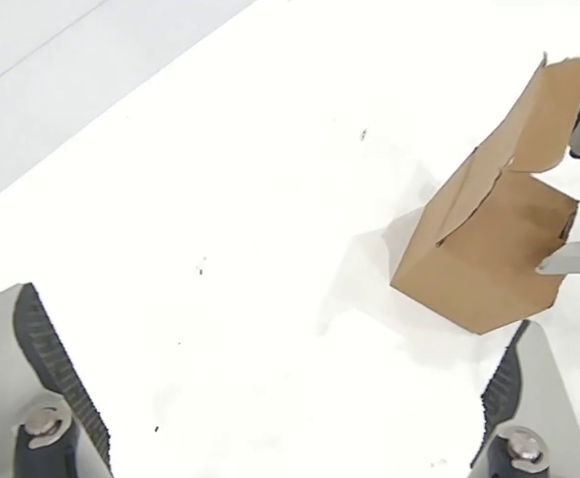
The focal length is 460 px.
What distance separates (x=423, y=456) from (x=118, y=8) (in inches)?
51.65

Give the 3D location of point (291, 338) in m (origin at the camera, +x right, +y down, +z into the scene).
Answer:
(0.001, 0.071, 0.319)

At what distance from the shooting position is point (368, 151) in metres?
0.387

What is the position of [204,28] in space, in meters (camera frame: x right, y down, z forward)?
(-0.224, -0.552, 1.270)

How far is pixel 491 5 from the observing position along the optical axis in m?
0.476

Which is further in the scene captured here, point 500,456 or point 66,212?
point 66,212

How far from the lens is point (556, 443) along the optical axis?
0.084 metres

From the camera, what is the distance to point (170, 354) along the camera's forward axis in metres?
0.299

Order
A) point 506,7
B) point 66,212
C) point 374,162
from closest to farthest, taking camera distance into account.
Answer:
point 66,212
point 374,162
point 506,7

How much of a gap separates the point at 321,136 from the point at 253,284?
138 millimetres

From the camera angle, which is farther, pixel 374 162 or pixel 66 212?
pixel 374 162

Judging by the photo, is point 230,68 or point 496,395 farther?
point 230,68

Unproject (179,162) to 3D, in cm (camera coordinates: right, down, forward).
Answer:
(-8.3, -5.7, 35.1)

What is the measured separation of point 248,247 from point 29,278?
5.95 inches

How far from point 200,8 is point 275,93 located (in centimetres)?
105.2

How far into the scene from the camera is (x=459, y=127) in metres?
0.415

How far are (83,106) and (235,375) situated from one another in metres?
1.024

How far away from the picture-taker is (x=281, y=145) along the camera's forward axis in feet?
1.224

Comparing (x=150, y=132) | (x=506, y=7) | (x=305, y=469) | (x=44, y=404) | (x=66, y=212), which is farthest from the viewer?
(x=506, y=7)

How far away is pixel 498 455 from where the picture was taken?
8.1 cm

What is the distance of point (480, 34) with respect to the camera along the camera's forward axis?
45.9 centimetres

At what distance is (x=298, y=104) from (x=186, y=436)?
0.271 meters

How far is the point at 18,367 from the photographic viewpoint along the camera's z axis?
0.257 ft
